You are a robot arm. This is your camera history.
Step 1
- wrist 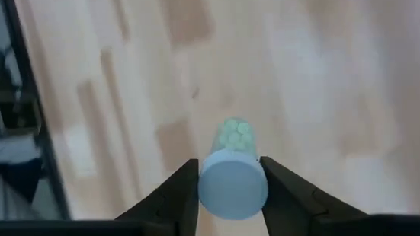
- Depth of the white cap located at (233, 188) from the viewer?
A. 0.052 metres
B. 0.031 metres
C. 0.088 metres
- C
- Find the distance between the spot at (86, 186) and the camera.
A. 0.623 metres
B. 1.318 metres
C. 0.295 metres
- C
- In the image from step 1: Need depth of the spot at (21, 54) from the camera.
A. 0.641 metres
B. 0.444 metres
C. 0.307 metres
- C
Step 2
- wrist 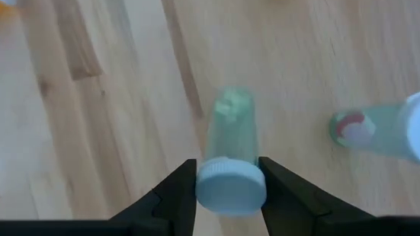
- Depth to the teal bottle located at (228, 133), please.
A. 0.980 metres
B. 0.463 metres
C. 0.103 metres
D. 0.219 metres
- C
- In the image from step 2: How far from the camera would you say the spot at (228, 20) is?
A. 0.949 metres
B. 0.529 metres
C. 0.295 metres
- C
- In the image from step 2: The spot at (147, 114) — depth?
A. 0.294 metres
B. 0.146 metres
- A
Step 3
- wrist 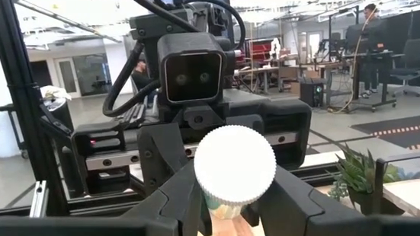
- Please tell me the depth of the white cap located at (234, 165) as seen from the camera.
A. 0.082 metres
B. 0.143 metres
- A
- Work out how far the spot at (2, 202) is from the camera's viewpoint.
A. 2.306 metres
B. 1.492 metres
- A
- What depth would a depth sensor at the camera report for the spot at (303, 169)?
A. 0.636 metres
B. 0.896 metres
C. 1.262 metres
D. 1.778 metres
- A
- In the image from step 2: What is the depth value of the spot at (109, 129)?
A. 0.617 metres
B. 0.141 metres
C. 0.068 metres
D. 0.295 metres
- D
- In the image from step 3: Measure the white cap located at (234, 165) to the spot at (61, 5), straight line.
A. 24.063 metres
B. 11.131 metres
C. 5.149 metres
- C
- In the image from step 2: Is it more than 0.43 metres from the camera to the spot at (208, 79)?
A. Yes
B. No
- B
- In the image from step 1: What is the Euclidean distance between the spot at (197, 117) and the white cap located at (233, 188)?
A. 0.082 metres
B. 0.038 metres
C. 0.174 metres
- C
